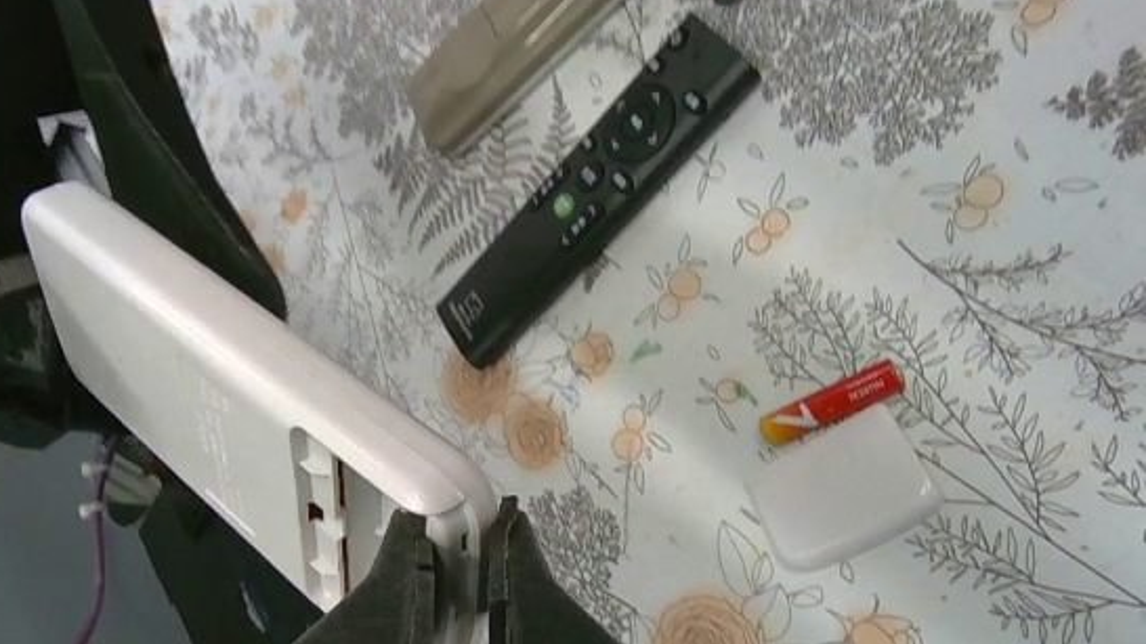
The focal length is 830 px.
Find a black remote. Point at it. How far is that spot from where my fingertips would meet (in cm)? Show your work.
Where the fingertips would meet: at (467, 526), depth ≈ 14.9 cm
Black remote: at (695, 80), depth ≈ 28.6 cm
Ahead = object depth − fingertip depth = 28.6 − 14.9 = 13.7 cm
Right of the fingertips ≈ 7.8 cm
Down from the fingertips ≈ -13.8 cm
Straight-line distance = √(ahead² + right² + down²) = √(13.7² + 7.8² + (-13.8)²) = 21.0 cm
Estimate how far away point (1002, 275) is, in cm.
23.1
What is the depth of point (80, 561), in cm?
56.9
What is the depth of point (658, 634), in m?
0.284
